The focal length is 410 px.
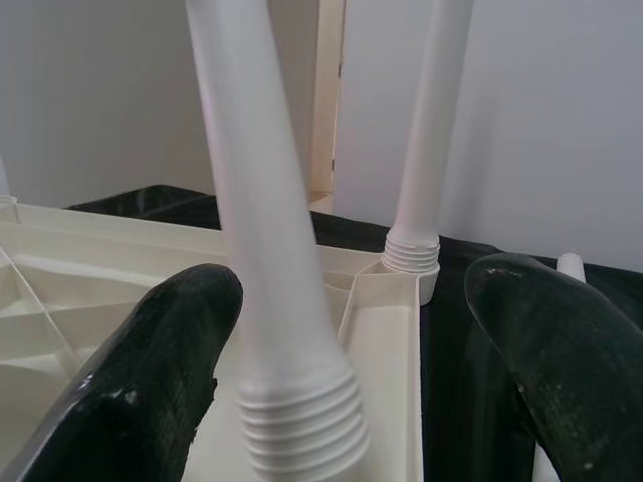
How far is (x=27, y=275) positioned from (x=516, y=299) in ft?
1.277

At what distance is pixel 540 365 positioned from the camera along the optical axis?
0.070 metres

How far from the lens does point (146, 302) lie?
75 millimetres

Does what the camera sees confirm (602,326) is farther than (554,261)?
No

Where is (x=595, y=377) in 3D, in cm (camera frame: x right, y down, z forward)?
(4.2, 2.2, 6.2)

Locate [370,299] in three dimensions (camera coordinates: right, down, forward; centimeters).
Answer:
(4.1, 5.3, 32.8)

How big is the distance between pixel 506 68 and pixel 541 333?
0.446m

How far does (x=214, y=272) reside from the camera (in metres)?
0.093

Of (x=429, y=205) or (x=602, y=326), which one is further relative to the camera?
(x=429, y=205)

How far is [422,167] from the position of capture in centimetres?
30.3

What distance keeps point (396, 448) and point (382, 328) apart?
0.125 m

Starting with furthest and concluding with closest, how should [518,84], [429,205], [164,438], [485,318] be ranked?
[518,84] → [429,205] → [485,318] → [164,438]

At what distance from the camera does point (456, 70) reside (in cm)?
28.4

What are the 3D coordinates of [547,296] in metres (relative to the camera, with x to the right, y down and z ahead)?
(0.043, 0.012, 0.075)

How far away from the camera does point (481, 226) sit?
1.551ft

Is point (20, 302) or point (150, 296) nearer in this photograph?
point (150, 296)

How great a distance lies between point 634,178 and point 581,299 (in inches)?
17.16

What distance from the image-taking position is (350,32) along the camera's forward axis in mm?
504

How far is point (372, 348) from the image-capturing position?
0.289m

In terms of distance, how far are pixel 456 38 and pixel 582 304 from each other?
25.4 cm

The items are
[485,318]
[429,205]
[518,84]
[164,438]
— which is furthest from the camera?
[518,84]

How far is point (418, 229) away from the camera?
1.064ft

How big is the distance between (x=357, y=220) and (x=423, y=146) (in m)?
0.249
